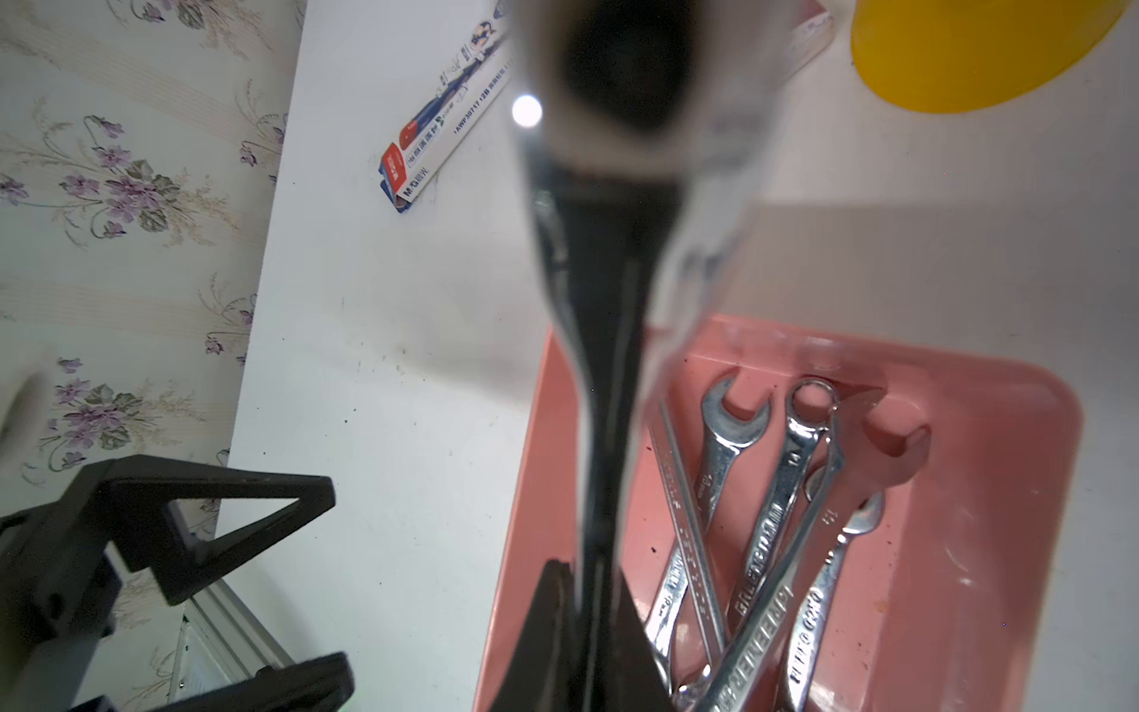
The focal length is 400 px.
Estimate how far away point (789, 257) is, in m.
0.205
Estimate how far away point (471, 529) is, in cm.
29.1
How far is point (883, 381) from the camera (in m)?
0.172
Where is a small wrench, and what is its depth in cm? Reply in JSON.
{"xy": [804, 434], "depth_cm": 19.0}
